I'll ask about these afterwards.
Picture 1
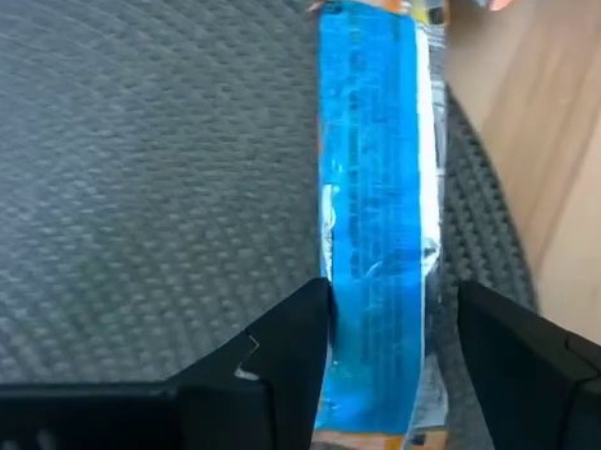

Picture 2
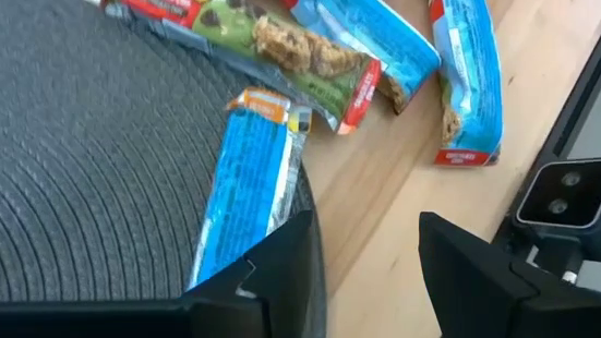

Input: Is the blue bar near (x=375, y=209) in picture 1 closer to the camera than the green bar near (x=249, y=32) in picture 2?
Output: yep
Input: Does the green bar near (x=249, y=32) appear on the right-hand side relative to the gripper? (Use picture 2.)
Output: nope
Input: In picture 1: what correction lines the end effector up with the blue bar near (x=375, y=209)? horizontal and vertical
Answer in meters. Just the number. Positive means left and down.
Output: 0.005, -0.024
